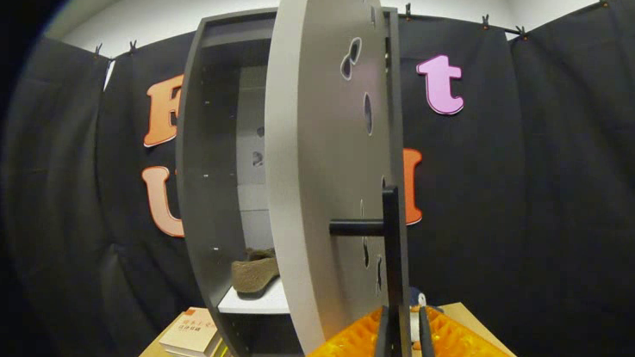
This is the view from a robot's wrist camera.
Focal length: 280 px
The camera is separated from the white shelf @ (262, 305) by 44 cm.
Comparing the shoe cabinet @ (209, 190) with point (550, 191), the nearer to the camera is the shoe cabinet @ (209, 190).
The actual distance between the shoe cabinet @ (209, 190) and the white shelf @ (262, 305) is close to 26 cm.
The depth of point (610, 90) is 46 cm.
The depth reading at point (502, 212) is 84 cm.
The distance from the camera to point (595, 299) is 50 cm.
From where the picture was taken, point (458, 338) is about 9 cm away.
